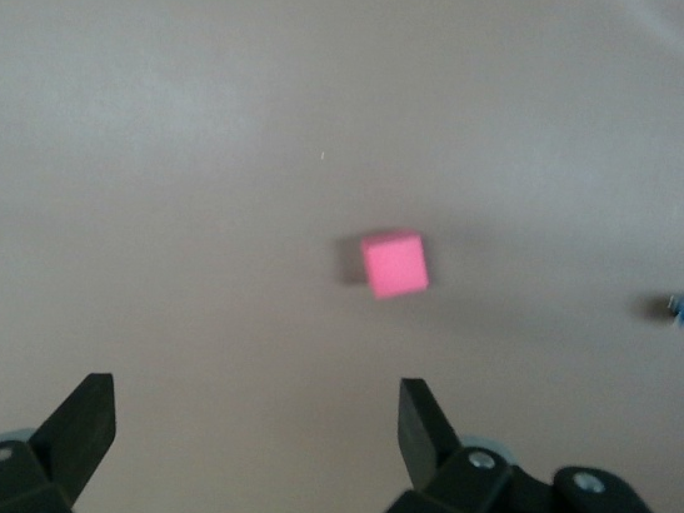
The picture puts the red cube at pixel (395, 263) at a depth of 53.9 cm.
For the fingers to line up with the red cube at pixel (395, 263), the hand should shift 13.0 cm right.
